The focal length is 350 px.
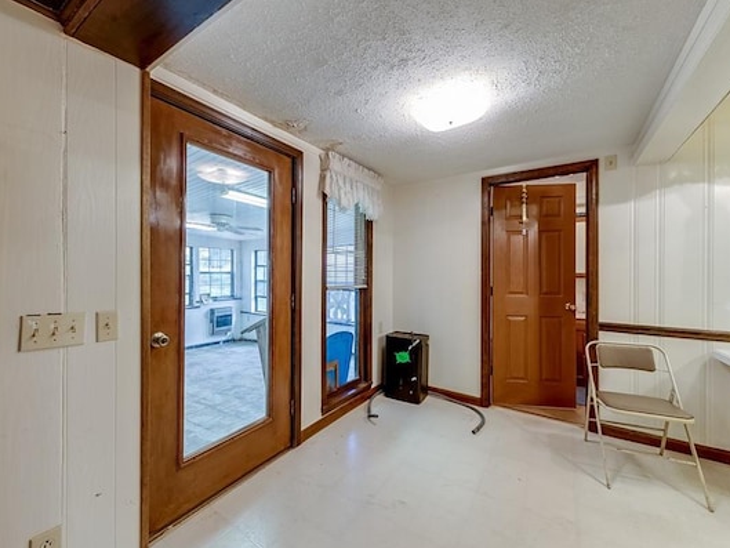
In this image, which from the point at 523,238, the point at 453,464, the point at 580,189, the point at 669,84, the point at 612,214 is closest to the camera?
the point at 669,84

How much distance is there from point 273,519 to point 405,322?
233 centimetres

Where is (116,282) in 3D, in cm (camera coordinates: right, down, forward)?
(-97, 3, 132)

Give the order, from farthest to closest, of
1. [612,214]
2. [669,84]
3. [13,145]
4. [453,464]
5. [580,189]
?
[580,189] > [612,214] > [453,464] > [669,84] > [13,145]

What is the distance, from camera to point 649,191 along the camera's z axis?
2.63m

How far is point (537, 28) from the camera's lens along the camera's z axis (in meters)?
1.39

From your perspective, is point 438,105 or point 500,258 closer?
point 438,105

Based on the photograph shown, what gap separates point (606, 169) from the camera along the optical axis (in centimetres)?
277

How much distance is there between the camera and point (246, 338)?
2.22 metres

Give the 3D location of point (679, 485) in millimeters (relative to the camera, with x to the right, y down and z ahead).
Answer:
(1821, 1228, 2112)

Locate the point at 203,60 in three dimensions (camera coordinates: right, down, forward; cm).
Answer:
(-75, -99, 158)

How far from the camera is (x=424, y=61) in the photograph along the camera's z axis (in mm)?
1588

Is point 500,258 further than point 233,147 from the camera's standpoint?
Yes

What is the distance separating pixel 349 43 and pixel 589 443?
9.94ft

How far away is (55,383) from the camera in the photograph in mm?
1166

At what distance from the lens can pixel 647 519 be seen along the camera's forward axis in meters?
1.82

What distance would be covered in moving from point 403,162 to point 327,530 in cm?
265

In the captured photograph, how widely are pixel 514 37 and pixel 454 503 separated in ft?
7.37

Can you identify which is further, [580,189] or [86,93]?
[580,189]

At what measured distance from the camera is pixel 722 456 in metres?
2.38

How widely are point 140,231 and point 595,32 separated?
200 cm

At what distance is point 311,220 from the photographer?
2.62 m

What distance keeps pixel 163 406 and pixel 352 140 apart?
206cm
